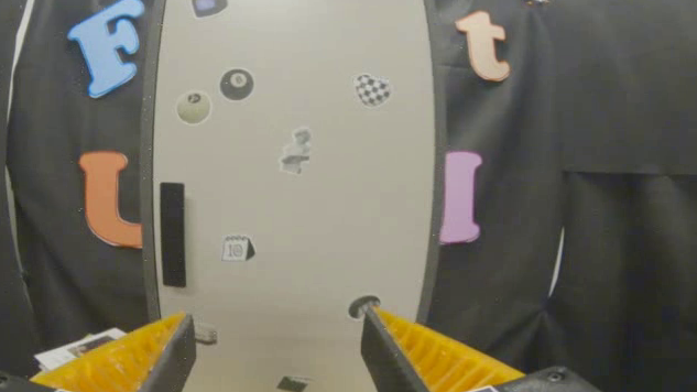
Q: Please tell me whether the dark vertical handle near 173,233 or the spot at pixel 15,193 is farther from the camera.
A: spot at pixel 15,193
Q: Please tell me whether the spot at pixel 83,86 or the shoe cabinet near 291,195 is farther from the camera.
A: spot at pixel 83,86
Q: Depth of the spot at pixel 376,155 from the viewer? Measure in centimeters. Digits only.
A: 47.3
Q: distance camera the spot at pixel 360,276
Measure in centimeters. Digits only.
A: 48.6
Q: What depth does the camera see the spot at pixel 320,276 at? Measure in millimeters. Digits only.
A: 477
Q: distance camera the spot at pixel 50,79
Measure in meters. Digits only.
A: 0.785
